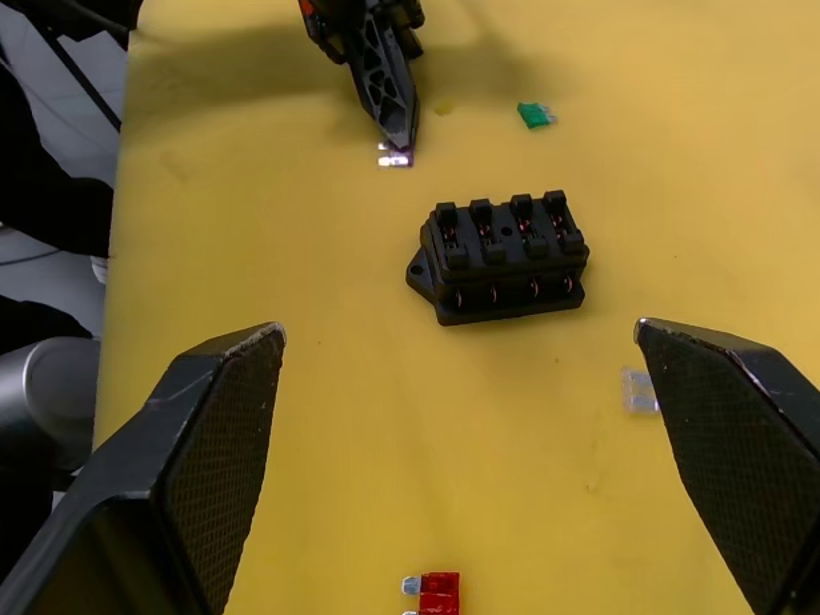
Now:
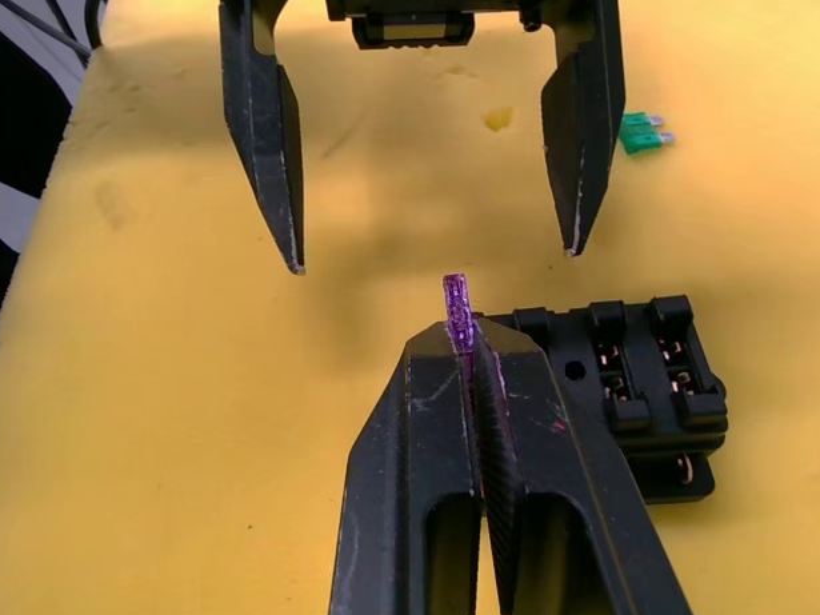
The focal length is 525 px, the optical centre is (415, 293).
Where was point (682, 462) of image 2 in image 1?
[566, 281]
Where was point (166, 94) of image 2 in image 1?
[199, 90]
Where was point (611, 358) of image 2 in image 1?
[525, 226]
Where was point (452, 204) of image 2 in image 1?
[423, 159]
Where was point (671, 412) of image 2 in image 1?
[557, 246]
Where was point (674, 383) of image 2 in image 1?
[558, 235]
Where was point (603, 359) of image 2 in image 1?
[521, 227]
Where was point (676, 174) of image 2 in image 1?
[559, 139]
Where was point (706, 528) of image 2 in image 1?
[580, 316]
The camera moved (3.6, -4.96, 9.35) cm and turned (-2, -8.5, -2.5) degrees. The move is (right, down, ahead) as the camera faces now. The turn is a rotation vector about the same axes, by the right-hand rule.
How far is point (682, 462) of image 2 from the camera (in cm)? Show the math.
In image 1: (566, 281)
Lens distortion: small
With the camera's turn undone = (566, 281) rotated by (2, 8.5, 2.5) degrees = (656, 270)
Parallax in y = 270 - 462 = -192 px
Pixels from centre = 270 - 293 = -23 px
Depth = (focal length * move down - pixels from centre * move ahead) / parallax = (525 * (-4.96) - (-23) * 9.35) / (-192) = (-2604 - (-215.05)) / (-192) = -2388.95 / (-192) = 12.4 cm
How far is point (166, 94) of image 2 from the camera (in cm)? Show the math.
In image 1: (199, 90)
Lens distortion: small
With the camera's turn undone = (199, 90) rotated by (2, 8.5, 2.5) degrees = (292, 71)
Parallax in x = 292 - 166 = 126 px
Pixels from centre = 292 - 415 = -123 px
Depth = (focal length * move right - pixels from centre * move ahead) / parallax = (525 * 3.6 - (-123) * 9.35) / 126 = (1890 - (-1150.05)) / 126 = 3040.05 / 126 = 24.1 cm
